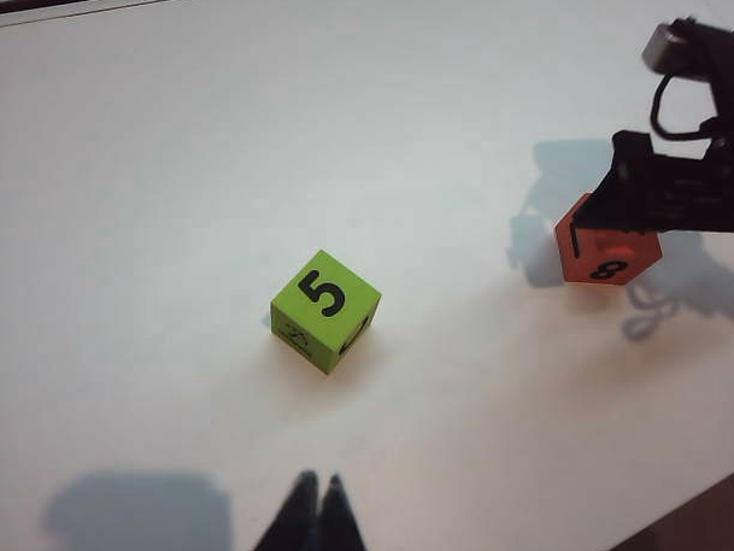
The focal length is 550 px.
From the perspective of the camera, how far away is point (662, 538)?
0.373 meters

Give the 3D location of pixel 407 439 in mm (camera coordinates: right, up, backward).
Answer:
(27, -110, -365)

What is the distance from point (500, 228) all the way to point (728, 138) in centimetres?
17.5

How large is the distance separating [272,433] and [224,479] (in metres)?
0.039

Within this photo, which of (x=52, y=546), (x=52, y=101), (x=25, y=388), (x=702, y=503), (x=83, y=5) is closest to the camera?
(x=52, y=546)

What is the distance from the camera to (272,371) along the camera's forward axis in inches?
14.67

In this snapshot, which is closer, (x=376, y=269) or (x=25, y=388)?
(x=25, y=388)

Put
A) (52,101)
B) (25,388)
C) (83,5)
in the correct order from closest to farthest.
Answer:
(25,388) → (52,101) → (83,5)

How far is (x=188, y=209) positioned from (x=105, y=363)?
0.417 feet

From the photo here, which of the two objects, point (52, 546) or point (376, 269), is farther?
point (376, 269)

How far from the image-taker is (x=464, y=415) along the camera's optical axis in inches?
14.88

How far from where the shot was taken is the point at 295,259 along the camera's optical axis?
0.412 meters

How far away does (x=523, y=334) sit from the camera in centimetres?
41.1

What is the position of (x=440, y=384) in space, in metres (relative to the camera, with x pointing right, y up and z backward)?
(0.052, -0.077, -0.385)

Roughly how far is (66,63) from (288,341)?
1.012ft

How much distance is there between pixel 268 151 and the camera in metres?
0.452

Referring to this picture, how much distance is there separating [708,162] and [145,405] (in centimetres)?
37.0

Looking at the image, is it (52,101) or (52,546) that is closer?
(52,546)

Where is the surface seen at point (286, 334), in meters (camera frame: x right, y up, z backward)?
(-0.054, -0.039, -0.365)

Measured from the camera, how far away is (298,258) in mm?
413

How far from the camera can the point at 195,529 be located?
0.326 metres

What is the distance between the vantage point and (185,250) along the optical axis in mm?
403

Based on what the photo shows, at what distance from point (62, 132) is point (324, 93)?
8.39 inches
